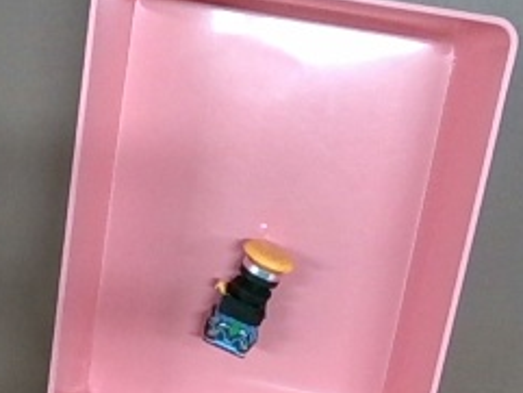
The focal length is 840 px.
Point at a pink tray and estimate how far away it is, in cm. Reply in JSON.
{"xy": [317, 120], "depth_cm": 57.8}
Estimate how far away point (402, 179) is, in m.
0.585
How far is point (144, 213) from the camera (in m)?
0.601
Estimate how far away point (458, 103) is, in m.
0.546
